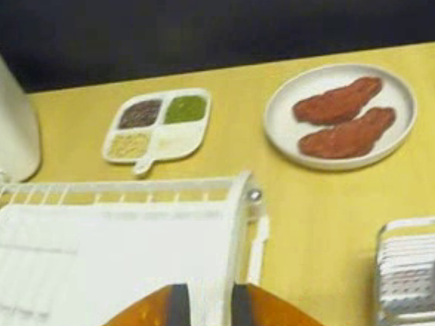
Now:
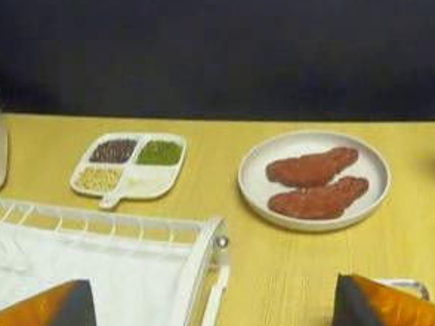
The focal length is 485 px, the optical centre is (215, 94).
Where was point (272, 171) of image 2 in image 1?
[299, 112]
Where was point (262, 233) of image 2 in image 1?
[297, 177]
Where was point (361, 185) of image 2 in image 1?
[389, 116]
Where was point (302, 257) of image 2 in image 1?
[339, 197]
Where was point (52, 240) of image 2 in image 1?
[93, 215]
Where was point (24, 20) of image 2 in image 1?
[28, 0]
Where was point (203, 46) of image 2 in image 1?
out of view
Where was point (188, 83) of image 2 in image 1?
[204, 36]
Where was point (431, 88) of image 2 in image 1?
out of view
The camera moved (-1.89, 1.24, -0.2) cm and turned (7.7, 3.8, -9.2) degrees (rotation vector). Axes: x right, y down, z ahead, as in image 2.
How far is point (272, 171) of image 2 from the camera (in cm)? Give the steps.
Same point in image 1: (299, 112)
Lens distortion: too large to triangulate
Estimated depth ≈ 66.0 cm
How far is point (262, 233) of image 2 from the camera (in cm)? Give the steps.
Same point in image 1: (297, 177)
Lens distortion: too large to triangulate
Estimated depth ≈ 56.6 cm
